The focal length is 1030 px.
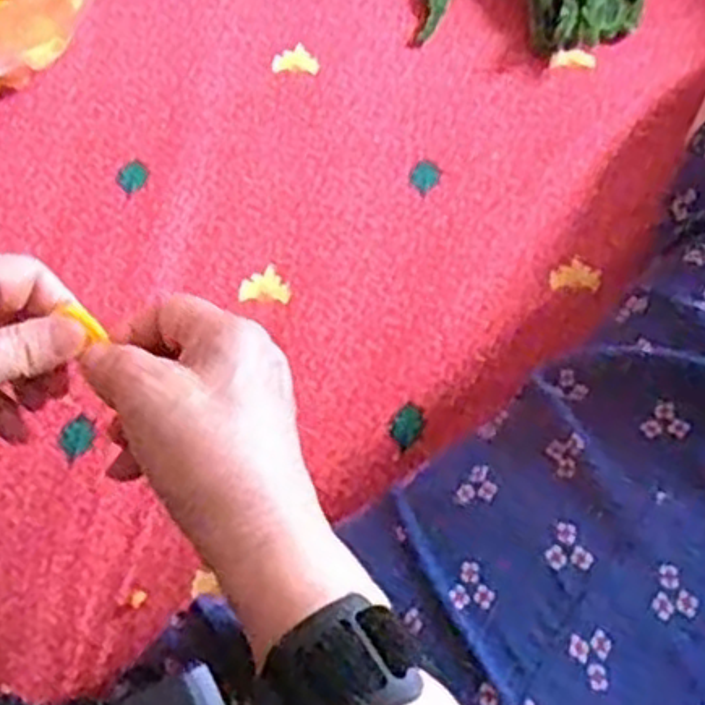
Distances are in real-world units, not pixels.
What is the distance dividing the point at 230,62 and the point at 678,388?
0.33 meters

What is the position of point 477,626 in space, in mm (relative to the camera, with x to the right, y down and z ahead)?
(42, 93, 369)

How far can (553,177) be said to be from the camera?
571mm

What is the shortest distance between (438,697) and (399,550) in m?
0.09

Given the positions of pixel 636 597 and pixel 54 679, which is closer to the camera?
pixel 636 597

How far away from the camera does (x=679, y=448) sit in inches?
15.28

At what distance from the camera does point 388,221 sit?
0.56m

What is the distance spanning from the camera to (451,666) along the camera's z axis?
363 millimetres

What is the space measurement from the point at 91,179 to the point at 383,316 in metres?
0.18

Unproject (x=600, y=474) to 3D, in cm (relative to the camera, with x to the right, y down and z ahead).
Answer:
(8.9, 4.3, 39.2)

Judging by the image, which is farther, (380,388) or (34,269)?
(380,388)

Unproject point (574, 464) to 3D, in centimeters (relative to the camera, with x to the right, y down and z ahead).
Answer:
(8.1, 4.1, 39.9)

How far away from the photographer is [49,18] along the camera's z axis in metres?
0.56

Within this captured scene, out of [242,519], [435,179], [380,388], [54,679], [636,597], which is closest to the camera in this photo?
[242,519]

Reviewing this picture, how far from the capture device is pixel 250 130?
581 mm

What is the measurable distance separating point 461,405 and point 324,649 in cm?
21.5

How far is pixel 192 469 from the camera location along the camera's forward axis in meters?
0.34

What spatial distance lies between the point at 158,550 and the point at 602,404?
0.692ft

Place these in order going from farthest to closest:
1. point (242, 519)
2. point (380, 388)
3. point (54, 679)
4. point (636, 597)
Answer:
point (380, 388) > point (54, 679) > point (636, 597) > point (242, 519)

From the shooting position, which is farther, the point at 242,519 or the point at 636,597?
the point at 636,597

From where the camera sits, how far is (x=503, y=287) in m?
0.54

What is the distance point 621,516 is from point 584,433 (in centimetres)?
3.6

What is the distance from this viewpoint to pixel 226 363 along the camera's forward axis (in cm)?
36.2
